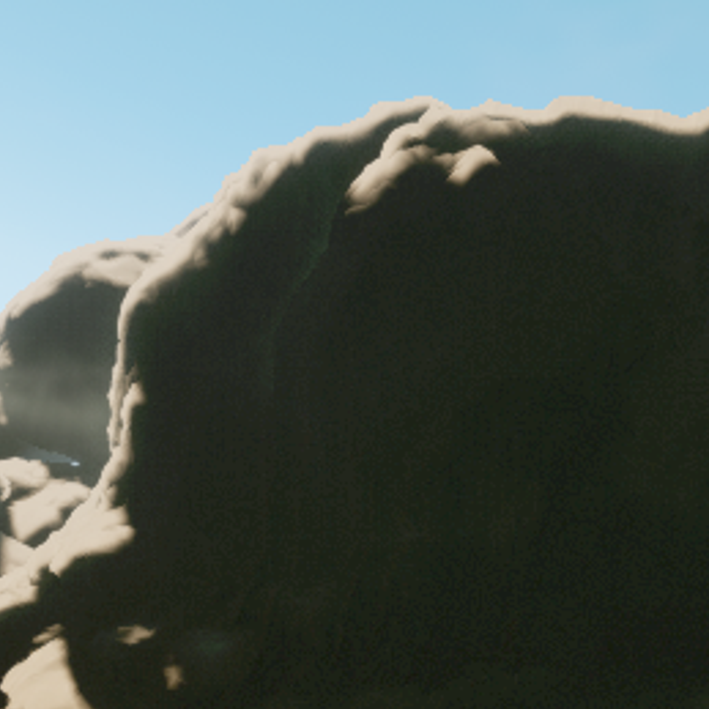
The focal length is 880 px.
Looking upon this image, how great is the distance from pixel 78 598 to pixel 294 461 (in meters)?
10.1

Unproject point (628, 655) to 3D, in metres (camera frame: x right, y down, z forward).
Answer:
(9.01, 10.48, 32.47)

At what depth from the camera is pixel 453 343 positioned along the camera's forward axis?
3225cm

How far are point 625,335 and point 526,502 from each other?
6666 mm

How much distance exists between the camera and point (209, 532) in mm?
34302

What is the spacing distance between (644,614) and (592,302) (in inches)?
438

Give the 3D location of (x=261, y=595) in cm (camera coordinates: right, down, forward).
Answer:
(-368, 929, 3315)

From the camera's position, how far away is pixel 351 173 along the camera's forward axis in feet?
113

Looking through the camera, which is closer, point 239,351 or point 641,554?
point 641,554

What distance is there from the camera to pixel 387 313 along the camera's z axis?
3131cm

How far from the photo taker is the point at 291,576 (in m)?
35.4

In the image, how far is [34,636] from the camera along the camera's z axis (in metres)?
31.2

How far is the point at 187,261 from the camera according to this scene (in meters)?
36.1

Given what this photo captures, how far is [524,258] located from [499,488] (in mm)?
8221

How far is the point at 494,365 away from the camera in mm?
32535

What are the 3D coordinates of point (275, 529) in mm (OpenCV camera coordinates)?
(-3348, 7117, 35088)

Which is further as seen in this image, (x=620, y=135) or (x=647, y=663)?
(x=620, y=135)

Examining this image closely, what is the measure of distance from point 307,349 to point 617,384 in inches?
414

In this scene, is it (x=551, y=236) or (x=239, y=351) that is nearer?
(x=551, y=236)

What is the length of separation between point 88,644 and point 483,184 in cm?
2136

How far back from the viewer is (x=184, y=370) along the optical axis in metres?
34.6
